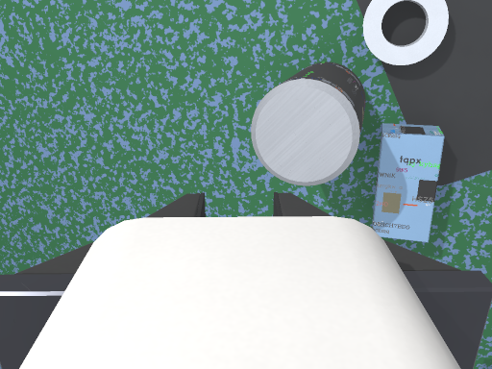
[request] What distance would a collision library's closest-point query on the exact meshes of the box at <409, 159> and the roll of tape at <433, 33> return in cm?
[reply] 4.8 cm
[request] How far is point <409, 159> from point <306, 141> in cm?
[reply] 11.1 cm
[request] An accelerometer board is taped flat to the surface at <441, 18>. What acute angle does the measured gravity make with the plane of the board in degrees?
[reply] 90°
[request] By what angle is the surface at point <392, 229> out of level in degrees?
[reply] 0°
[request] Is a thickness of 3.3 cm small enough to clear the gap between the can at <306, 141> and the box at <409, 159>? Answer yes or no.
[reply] No
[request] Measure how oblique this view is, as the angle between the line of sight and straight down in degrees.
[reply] 26°
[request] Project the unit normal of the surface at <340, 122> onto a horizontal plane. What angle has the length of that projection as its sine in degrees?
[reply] 0°
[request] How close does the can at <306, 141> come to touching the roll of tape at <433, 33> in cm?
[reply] 2.1 cm
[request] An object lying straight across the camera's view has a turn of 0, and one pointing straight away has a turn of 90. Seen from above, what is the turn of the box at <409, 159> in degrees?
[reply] 89°
